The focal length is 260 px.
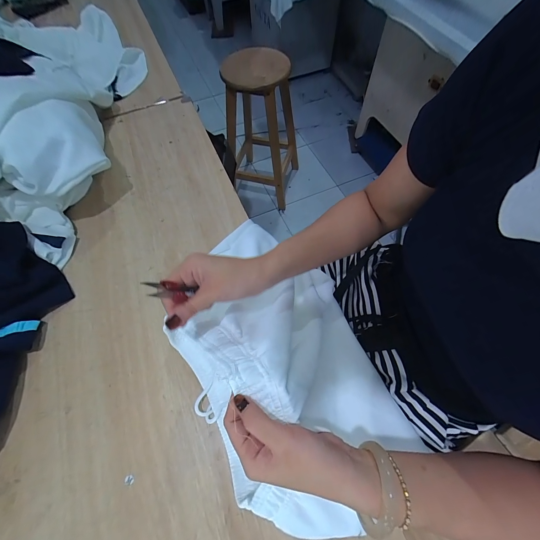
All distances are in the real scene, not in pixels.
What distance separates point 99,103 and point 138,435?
2.398 ft

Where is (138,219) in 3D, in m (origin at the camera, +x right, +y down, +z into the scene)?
(-0.266, -0.102, 0.534)

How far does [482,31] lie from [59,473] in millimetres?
1568

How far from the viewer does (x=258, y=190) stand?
5.042ft

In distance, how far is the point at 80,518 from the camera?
0.332 m

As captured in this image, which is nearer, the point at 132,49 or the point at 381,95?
the point at 132,49

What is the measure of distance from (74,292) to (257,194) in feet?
3.924

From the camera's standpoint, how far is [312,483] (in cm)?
21.8

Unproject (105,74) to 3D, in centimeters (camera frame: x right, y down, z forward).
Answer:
(-44.2, -52.5, 70.7)

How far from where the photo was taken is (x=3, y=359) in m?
0.383

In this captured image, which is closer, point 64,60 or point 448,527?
point 448,527

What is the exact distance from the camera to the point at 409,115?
1.237 meters

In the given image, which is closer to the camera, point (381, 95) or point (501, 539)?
point (501, 539)

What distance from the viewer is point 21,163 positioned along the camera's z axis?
16.18 inches

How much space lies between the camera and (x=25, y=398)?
40.0cm

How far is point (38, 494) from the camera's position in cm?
34.5

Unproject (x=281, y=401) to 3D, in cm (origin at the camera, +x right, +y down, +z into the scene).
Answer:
(1.1, 12.5, 25.1)

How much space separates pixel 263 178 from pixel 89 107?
85.0cm

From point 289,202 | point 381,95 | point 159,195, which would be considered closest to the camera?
point 159,195

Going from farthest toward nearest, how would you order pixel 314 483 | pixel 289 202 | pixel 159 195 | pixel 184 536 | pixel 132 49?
1. pixel 289 202
2. pixel 132 49
3. pixel 159 195
4. pixel 184 536
5. pixel 314 483

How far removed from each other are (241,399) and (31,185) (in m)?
0.483

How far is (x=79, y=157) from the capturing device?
456mm

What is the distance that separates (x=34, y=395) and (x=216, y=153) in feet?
1.830
